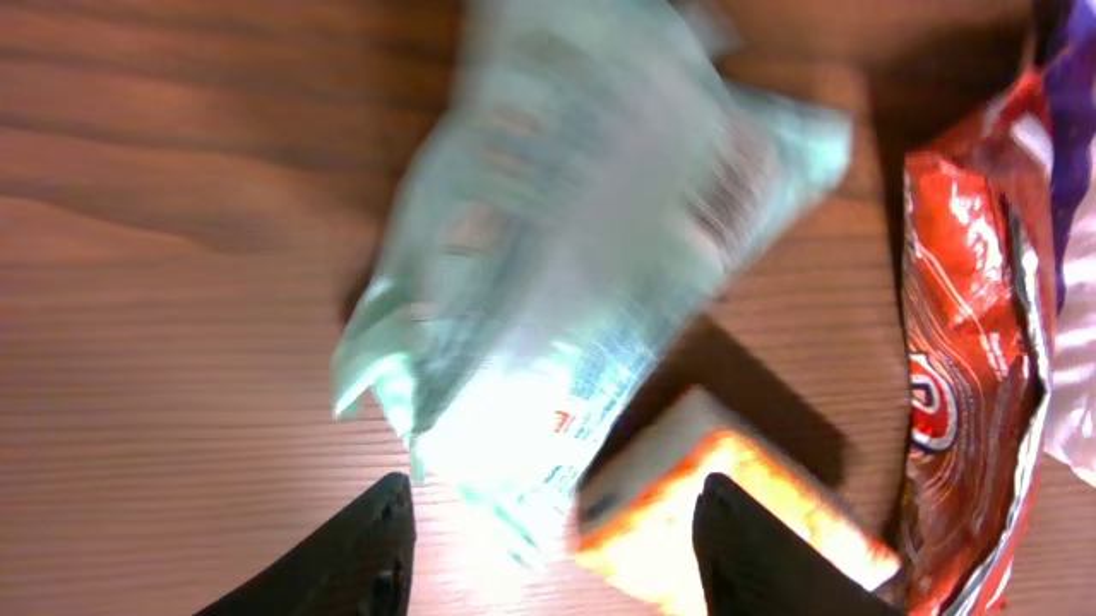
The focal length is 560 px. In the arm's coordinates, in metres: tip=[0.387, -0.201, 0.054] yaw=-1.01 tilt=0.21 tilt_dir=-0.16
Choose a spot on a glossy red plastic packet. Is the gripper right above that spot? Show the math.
Glossy red plastic packet: at (980, 257)
Where the gripper would land: (536, 458)
Gap right in the picture ~ 0.103 m
Gap up in the picture ~ 0.036 m
Picture right, in the arm's axes = (cos(yaw), sin(yaw)) = (cos(-1.01), sin(-1.01)) = (0.532, -0.847)
Picture up, in the arm's axes = (-sin(yaw), cos(yaw)) = (0.847, 0.532)
Move = gap right * picture right + gap up * picture up = 0.103 * (0.532, -0.847) + 0.036 * (0.847, 0.532) = (0.085, -0.068) m
Goal = tip + move = (0.387, -0.201) + (0.085, -0.068) = (0.472, -0.269) m
Distance to move = sqrt(0.085**2 + (-0.068)**2) = 0.109 m
Lined up (within 0.02 m)? 0.109 >= 0.02, so no
